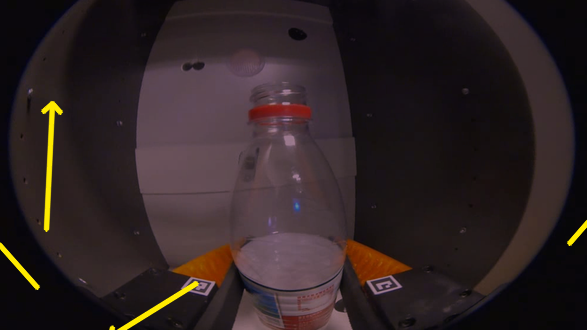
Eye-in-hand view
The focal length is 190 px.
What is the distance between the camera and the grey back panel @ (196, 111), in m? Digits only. 0.236
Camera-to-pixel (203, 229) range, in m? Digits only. 0.248
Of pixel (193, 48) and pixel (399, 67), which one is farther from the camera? pixel (193, 48)
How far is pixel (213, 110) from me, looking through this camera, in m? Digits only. 0.244
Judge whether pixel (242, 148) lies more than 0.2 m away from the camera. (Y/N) Y
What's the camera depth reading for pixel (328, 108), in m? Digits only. 0.296
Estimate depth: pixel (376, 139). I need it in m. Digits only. 0.257
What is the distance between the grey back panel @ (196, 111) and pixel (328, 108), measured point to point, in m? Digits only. 0.208
